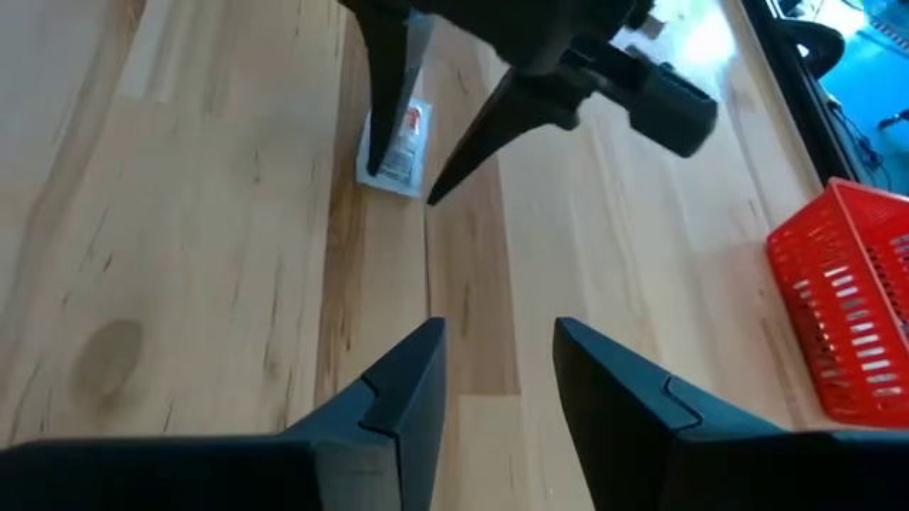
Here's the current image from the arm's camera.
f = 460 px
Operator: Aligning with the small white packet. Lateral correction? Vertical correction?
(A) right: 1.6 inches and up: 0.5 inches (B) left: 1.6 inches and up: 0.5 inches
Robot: B
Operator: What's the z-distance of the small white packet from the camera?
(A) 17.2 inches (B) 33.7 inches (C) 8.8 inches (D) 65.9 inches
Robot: C
